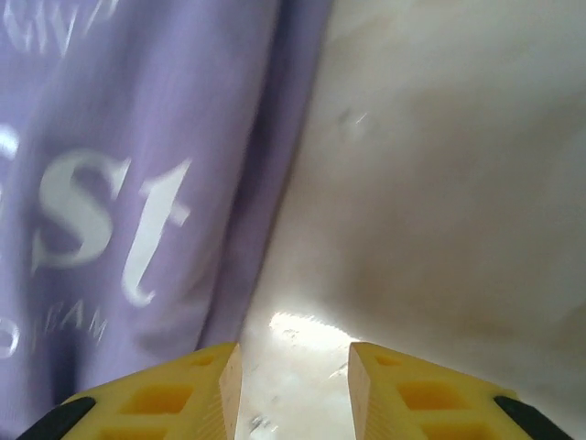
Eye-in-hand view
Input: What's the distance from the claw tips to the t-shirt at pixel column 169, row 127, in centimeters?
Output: About 6.9 centimeters straight-line.
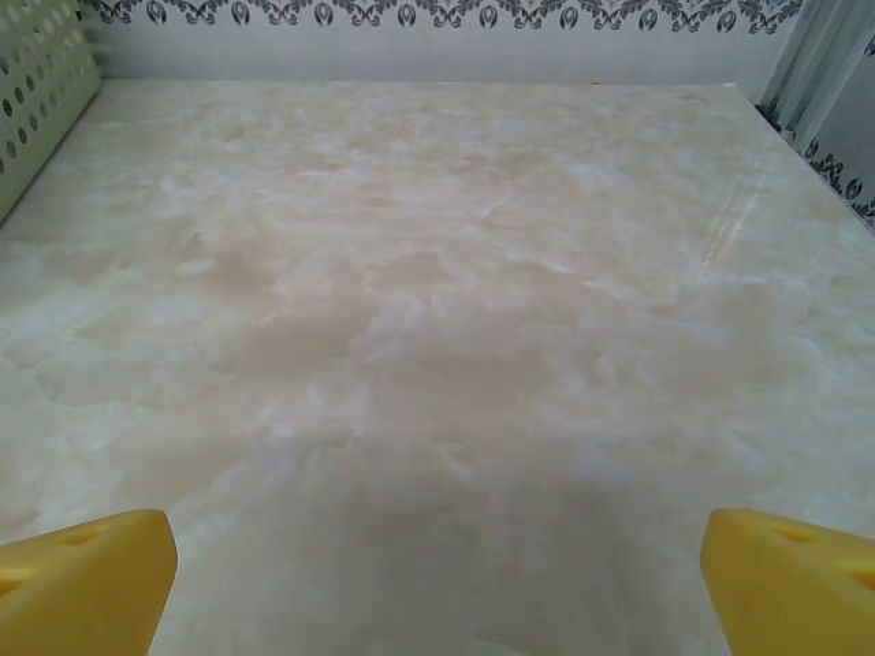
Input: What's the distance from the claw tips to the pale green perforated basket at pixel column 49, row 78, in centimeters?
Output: About 37.5 centimeters straight-line.
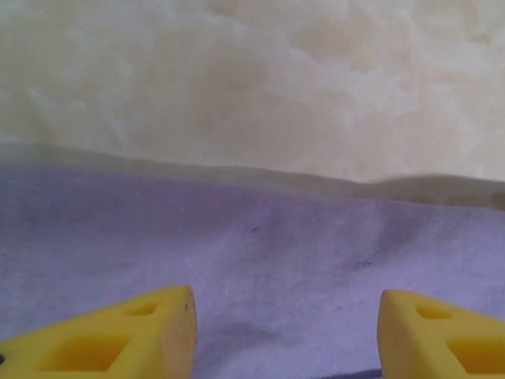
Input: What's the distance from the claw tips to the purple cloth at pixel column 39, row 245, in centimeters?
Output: About 10.4 centimeters straight-line.
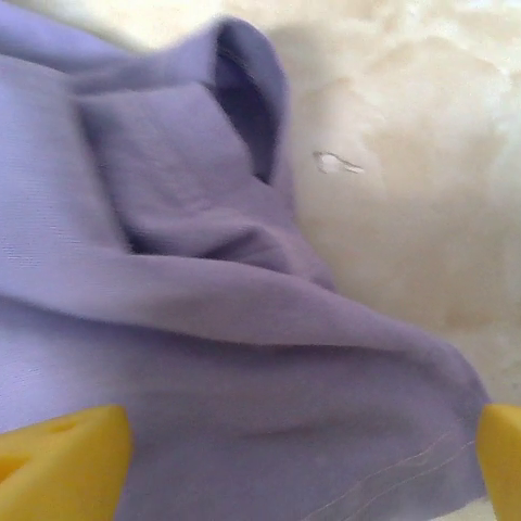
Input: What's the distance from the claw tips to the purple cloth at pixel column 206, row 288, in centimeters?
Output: About 3.7 centimeters straight-line.
